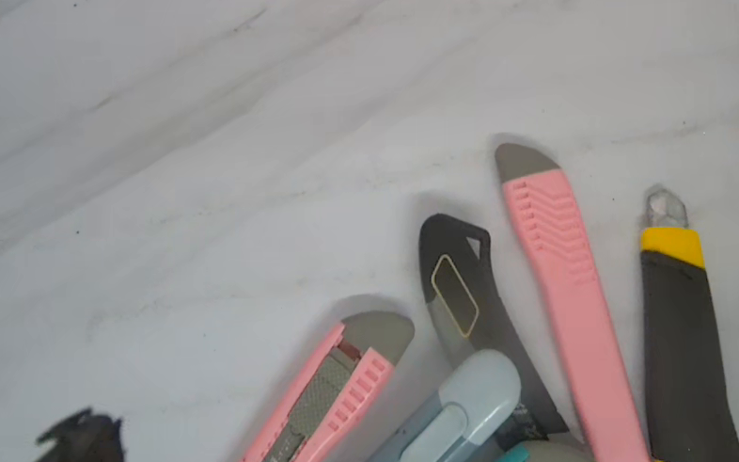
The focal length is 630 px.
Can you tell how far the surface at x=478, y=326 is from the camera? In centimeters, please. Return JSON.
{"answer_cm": 30.2}
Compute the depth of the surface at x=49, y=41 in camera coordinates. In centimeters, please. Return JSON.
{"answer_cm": 36.4}
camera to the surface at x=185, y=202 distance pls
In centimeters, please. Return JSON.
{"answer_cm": 34.0}
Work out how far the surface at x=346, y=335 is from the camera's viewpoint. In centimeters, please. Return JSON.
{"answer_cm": 31.0}
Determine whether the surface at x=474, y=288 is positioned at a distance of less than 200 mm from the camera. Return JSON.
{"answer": false}
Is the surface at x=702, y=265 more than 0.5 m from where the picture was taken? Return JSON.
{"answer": false}
